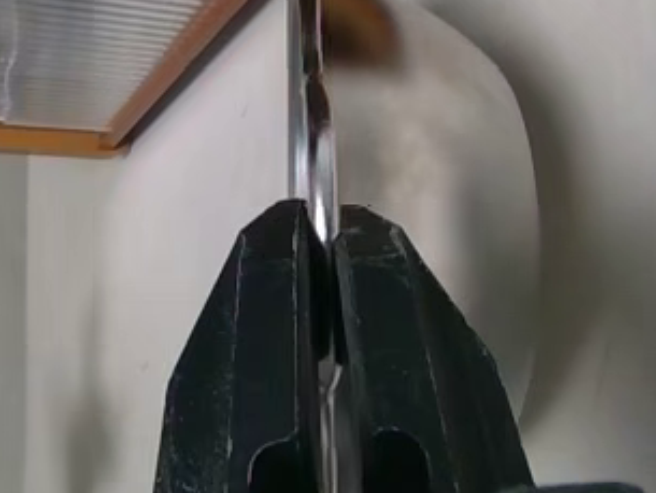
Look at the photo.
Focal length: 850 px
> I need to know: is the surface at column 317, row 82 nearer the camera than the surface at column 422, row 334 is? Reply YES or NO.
NO
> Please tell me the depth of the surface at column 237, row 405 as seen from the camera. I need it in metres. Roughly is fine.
0.07 m
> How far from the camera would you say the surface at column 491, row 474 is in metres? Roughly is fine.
0.07 m
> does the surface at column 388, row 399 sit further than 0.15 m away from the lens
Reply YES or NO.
NO
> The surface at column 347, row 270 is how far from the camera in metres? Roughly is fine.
0.09 m
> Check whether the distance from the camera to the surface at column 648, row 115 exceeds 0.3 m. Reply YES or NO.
NO
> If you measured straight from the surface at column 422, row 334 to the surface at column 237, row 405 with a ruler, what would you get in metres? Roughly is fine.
0.02 m
